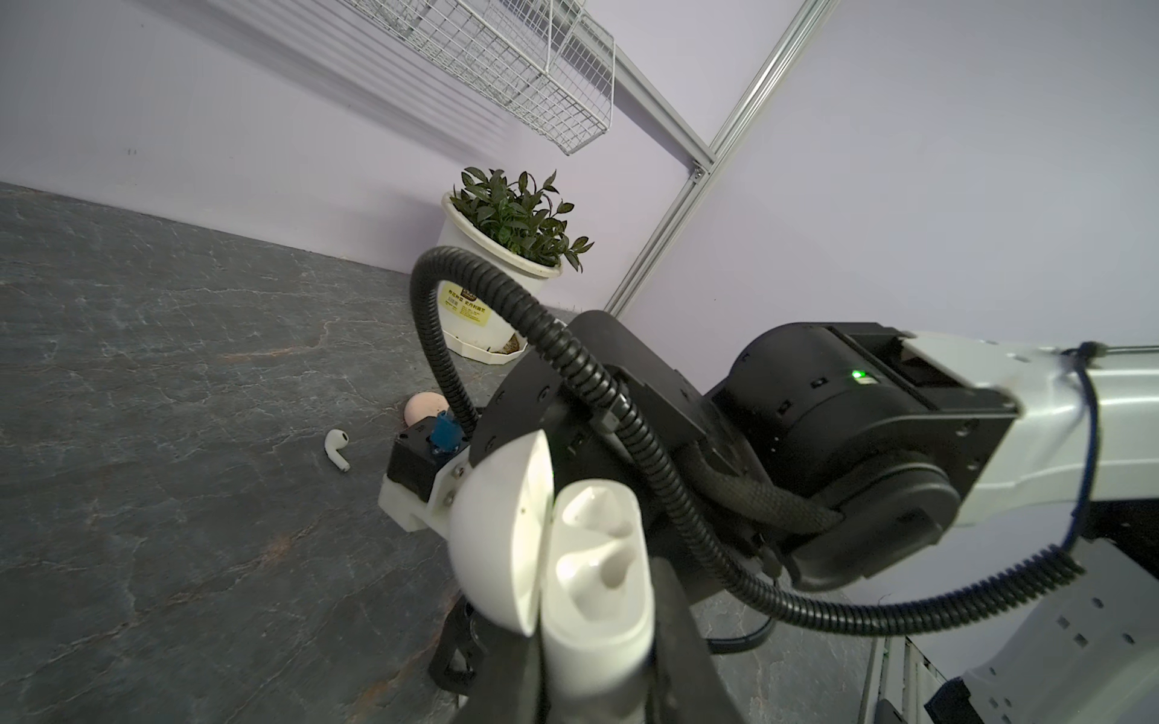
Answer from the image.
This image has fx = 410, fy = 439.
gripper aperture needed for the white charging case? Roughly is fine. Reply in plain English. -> It measures about 4 centimetres.
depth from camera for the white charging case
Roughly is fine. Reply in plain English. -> 7 centimetres, roughly.
